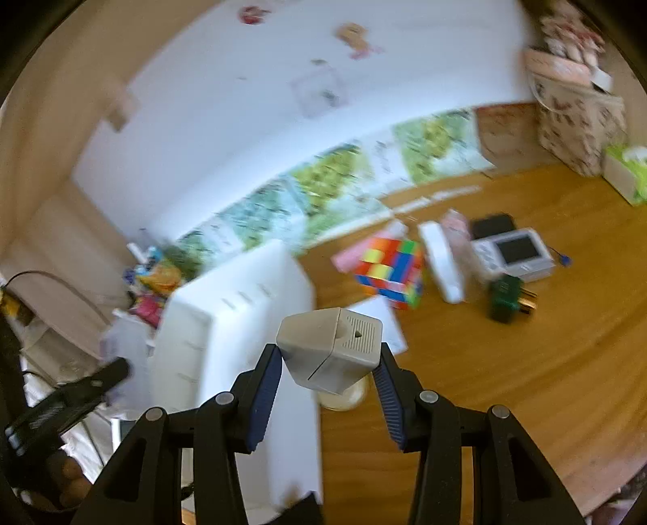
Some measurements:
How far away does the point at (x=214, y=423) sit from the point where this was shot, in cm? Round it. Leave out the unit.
6

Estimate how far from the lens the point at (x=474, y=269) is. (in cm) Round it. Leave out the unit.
23

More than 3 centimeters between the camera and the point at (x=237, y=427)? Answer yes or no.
yes

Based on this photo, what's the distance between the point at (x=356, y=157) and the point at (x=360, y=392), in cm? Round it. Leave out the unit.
36

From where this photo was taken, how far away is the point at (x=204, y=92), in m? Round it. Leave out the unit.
0.27

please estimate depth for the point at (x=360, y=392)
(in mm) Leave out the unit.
226

